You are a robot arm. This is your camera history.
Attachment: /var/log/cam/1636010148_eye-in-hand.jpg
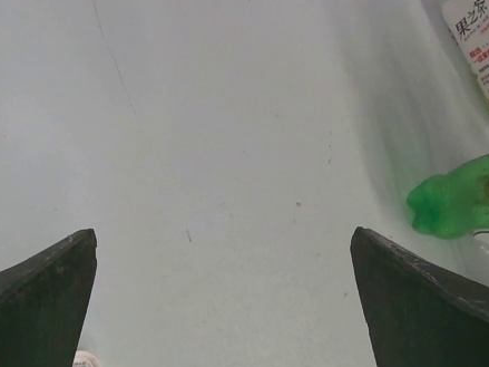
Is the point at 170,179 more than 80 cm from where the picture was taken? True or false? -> False
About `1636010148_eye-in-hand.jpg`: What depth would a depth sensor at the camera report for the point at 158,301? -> From where the picture was taken, the point at 158,301 is about 31.5 cm away.
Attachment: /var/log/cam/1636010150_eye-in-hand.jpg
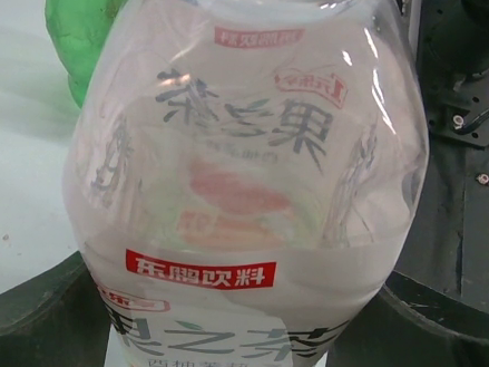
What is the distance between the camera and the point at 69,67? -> The camera sees the point at 69,67 at a depth of 29.9 cm.
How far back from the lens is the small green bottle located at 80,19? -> The z-distance from the camera to the small green bottle located at 80,19 is 26.1 cm.
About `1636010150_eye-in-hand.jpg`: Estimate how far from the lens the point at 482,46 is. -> The point at 482,46 lies at roughly 38.1 cm from the camera.
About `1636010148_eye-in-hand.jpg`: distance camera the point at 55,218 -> The depth of the point at 55,218 is 30.7 cm.
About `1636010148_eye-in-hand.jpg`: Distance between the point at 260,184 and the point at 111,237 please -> The direct distance between the point at 260,184 and the point at 111,237 works out to 13.3 cm.
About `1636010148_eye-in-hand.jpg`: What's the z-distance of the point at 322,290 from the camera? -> Seen from the camera, the point at 322,290 lies at a depth of 36.7 cm.
